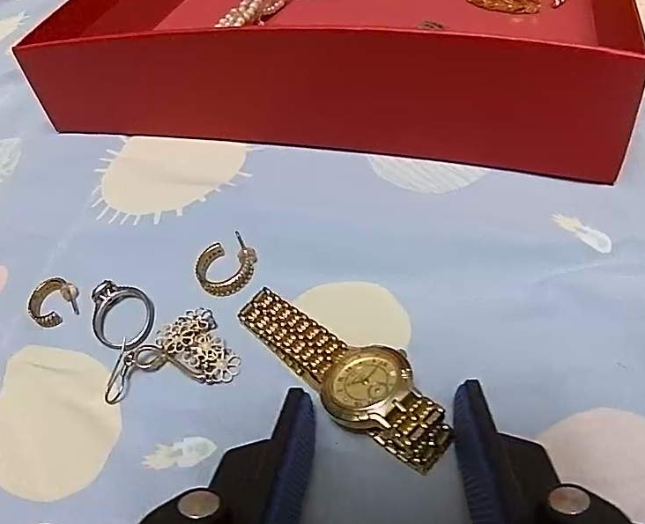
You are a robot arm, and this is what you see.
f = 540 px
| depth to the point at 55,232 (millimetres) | 189 |
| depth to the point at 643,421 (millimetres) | 109 |
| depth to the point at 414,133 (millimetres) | 168 |
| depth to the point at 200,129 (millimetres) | 199 |
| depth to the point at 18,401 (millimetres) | 145 |
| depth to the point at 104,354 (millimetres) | 151 |
